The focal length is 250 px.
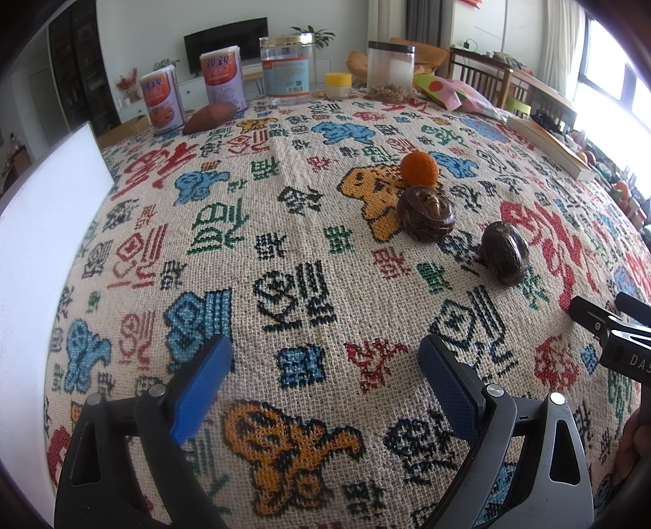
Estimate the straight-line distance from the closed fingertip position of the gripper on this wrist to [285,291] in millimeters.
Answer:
31

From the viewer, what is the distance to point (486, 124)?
0.335 m

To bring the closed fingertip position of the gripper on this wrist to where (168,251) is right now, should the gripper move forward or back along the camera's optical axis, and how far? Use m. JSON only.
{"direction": "forward", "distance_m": 0.025}

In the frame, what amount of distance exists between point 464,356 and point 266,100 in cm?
47.4

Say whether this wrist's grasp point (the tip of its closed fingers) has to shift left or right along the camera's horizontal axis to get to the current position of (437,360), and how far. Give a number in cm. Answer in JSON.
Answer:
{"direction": "right", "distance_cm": 4.7}

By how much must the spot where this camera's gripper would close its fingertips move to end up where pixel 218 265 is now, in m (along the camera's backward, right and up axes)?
(-0.015, -0.063, 0.037)

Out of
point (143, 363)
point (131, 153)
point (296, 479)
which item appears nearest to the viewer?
point (296, 479)

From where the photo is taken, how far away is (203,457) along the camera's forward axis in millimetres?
80

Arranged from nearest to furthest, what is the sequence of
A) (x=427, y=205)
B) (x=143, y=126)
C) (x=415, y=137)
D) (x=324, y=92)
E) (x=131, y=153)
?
1. (x=427, y=205)
2. (x=415, y=137)
3. (x=131, y=153)
4. (x=324, y=92)
5. (x=143, y=126)

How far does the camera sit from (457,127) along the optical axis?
0.297 metres

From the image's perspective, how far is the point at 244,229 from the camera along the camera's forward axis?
0.166 meters

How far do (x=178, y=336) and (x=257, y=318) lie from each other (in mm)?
47

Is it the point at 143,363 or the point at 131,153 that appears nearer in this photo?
the point at 143,363

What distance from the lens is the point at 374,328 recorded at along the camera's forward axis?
120 mm

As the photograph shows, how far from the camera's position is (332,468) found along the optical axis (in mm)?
80

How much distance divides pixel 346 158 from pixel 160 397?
0.230m

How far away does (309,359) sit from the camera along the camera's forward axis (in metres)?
0.111

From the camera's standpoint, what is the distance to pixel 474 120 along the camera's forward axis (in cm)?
34.5

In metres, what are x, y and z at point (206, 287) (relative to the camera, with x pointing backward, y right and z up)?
(-0.137, -0.069, -0.011)

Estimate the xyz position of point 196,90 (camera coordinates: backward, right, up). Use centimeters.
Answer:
(-181.4, -127.1, 180.9)

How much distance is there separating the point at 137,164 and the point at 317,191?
10.85 inches

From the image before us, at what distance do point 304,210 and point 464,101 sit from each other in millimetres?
426

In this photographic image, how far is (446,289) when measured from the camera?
0.132m

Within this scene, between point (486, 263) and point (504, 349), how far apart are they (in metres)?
0.061

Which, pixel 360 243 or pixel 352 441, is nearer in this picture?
pixel 352 441

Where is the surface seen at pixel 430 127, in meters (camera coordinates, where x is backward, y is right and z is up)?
(-0.289, 0.152, 0.201)

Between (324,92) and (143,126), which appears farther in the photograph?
(143,126)
